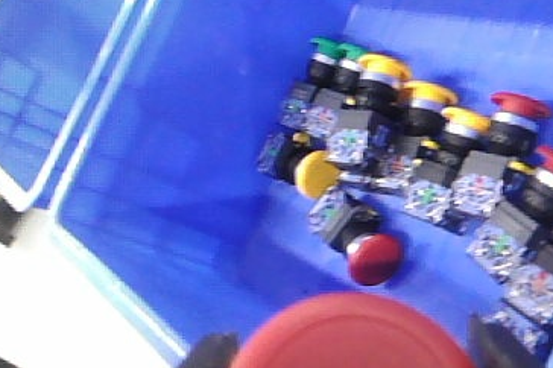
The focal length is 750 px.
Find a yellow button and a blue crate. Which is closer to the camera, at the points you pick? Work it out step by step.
Yellow button: at (315, 175), depth: about 55.1 cm
Blue crate: at (25, 92), depth: about 90.9 cm
Depths: 55.1 < 90.9
Closer: yellow button
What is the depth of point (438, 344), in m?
0.103
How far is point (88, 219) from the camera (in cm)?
53.9
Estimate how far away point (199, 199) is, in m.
0.592
